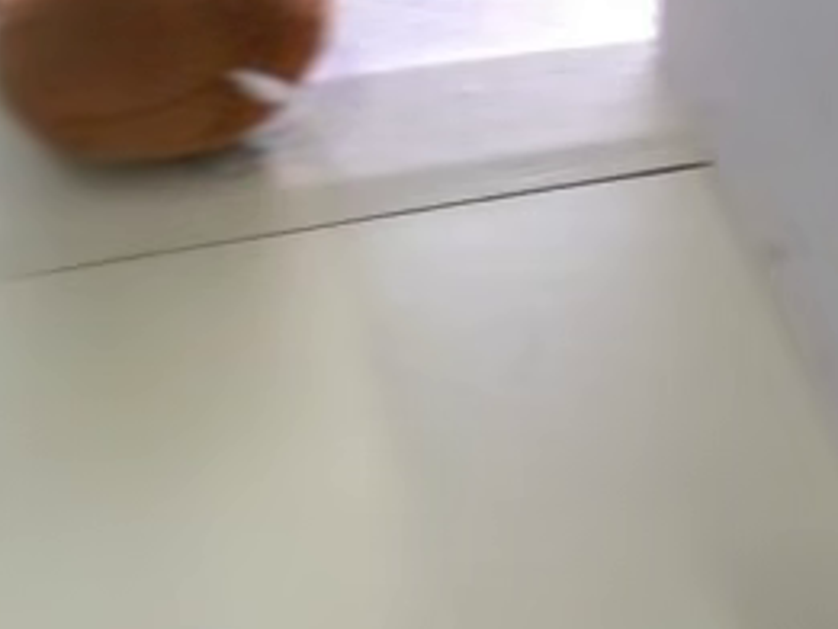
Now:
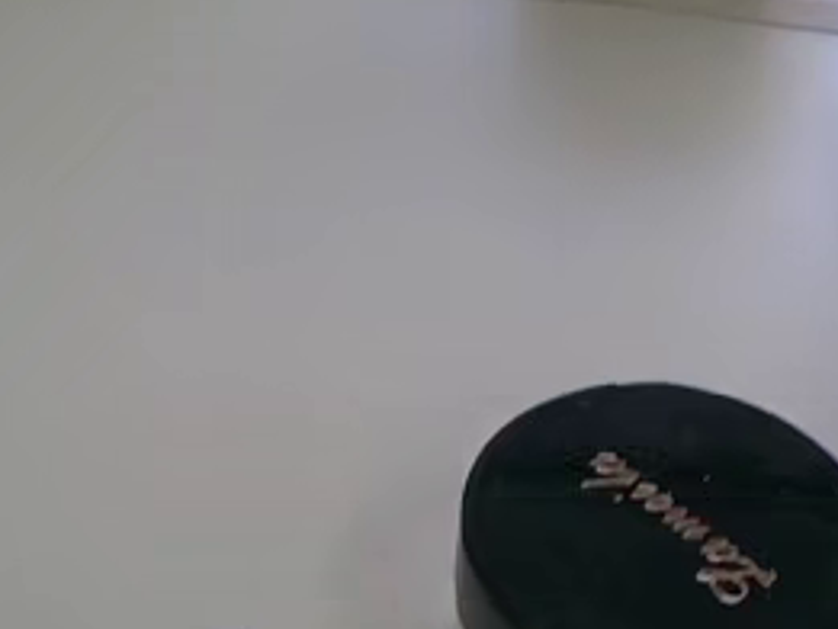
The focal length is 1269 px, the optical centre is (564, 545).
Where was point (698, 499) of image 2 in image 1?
out of view
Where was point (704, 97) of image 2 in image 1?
[242, 352]
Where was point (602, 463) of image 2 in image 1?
out of view
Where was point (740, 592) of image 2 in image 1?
out of view
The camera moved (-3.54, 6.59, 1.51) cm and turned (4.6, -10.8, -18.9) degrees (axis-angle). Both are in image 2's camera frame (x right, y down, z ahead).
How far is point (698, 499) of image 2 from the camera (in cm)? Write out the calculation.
Match in image 1: out of view, so can't triangulate
Estimated depth ≈ 16.0 cm
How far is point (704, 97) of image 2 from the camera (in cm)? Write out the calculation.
Match in image 1: (242, 352)
Lens distortion: small
With the camera's turn undone = (242, 352) rotated by (-4.6, 10.8, 18.9) degrees = (546, 405)
Shift in y = 405 - 97 = 308 px
Pixels from centre = 405 - 545 = -140 px
Depth = (focal length * move down - pixels from centre * move ahead) / shift = (1269 * 6.59 - (-140) * 1.51) / 308 = (8362.71 - (-211.4)) / 308 = 8574.11 / 308 = 27.8 cm
